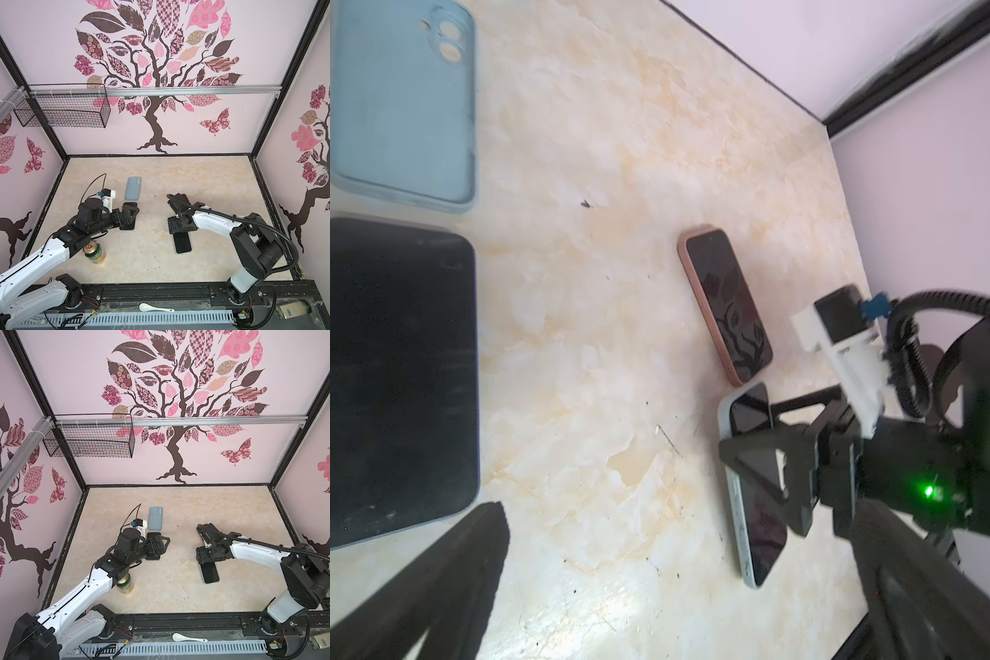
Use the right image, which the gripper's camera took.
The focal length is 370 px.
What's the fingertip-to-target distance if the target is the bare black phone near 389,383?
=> ~0.172m.
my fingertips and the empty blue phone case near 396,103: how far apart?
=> ~0.276m.
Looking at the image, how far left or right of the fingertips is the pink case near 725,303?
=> 0.052m right.
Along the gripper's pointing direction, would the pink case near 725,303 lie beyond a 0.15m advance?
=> Yes.
